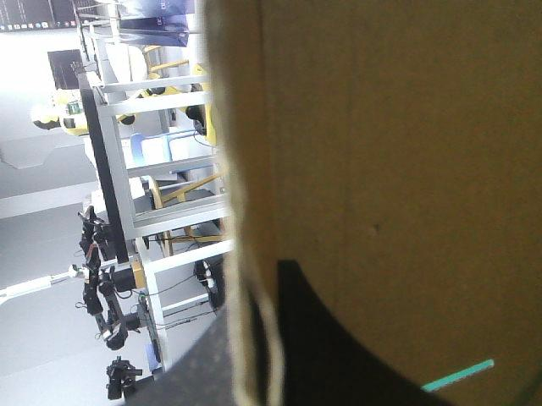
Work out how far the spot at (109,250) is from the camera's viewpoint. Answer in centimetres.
228.9 cm
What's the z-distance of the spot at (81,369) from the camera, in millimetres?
2754 mm
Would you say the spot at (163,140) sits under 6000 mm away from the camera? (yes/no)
Yes
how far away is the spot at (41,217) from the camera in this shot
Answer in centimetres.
404.7 cm
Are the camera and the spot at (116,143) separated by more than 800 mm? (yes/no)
Yes
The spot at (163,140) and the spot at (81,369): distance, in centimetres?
198.1 cm
